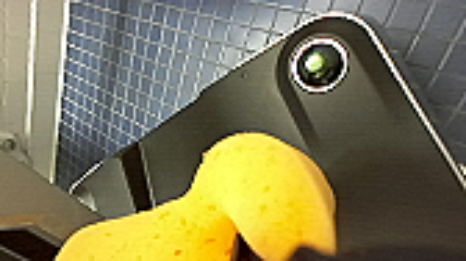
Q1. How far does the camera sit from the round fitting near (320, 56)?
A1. The round fitting near (320, 56) sits about 23.4 cm away.

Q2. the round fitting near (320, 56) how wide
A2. I'd estimate 5.0 cm.

